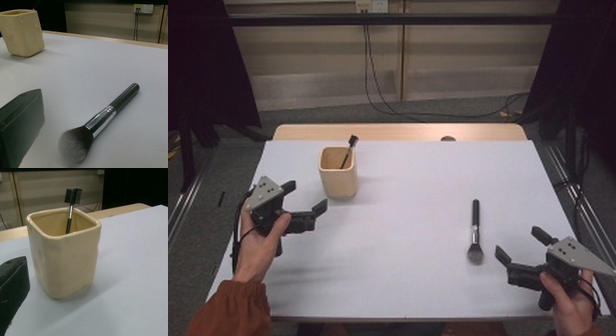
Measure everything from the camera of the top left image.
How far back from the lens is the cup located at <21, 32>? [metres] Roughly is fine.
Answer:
0.37
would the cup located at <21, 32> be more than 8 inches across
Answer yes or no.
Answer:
No
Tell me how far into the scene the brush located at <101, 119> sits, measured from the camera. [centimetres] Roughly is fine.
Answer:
20
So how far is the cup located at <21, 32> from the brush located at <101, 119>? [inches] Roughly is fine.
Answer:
12
